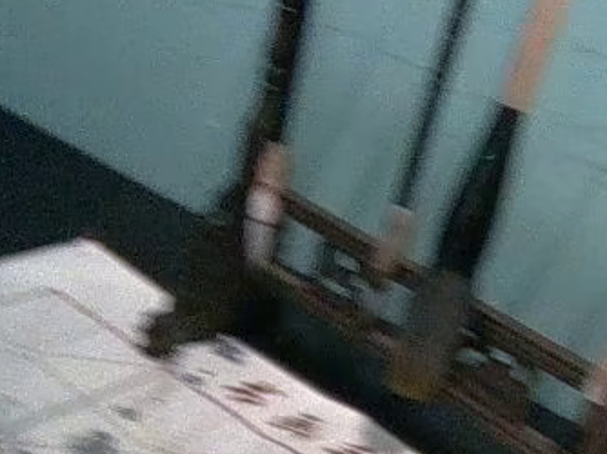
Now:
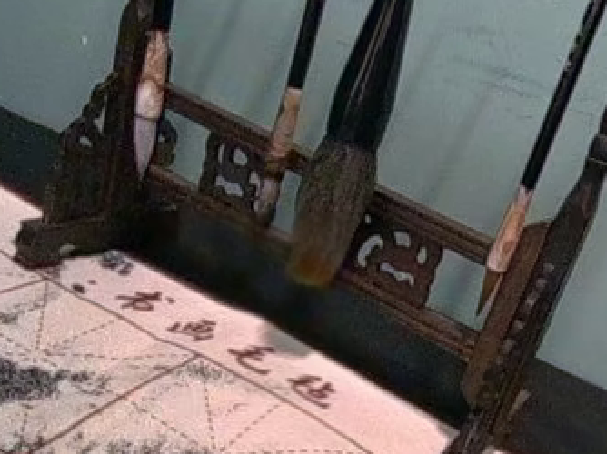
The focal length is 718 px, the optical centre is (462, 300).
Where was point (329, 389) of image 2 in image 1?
out of view
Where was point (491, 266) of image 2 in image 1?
[590, 397]
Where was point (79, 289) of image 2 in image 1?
[194, 380]
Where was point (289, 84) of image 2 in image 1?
[395, 200]
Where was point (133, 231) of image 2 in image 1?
[247, 319]
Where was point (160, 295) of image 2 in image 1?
[268, 387]
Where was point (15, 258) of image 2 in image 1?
[140, 347]
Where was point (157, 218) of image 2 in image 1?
[269, 306]
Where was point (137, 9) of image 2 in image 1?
[259, 119]
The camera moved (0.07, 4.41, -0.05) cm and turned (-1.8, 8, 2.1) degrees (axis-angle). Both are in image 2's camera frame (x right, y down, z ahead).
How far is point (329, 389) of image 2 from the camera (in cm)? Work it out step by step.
Same point in image 1: out of view, so can't triangulate
Depth by eye ≈ 35.7 cm
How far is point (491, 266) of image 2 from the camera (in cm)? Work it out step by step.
Same point in image 1: (590, 397)
Lens distortion: small
With the camera's turn undone = (590, 397) rotated by (1.8, -8, -2.1) degrees = (491, 370)
Disparity in y = 370 − 266 = 104 px
Pixels from centre = 370 − 300 = 70 px
Depth = (focal length × move down − pixels from centre × move ahead) / disparity = (718 × 4.41 − 70 × (-0.05)) / 104 = (3166.38 − (-3.5)) / 104 = 3169.88 / 104 = 30.5 cm
